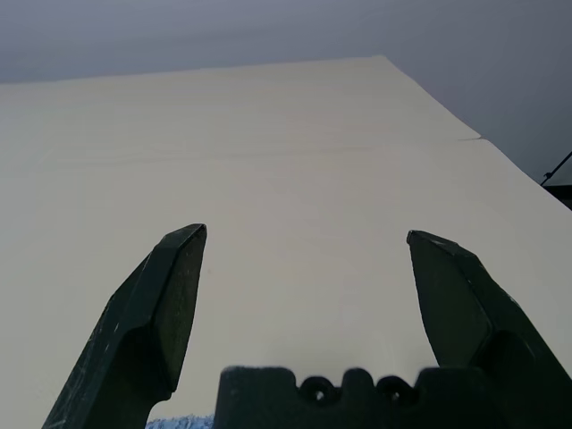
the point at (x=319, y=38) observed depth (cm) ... 67.9
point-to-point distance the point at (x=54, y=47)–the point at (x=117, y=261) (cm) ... 58.4
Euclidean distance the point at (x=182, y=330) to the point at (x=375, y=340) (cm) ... 15.6
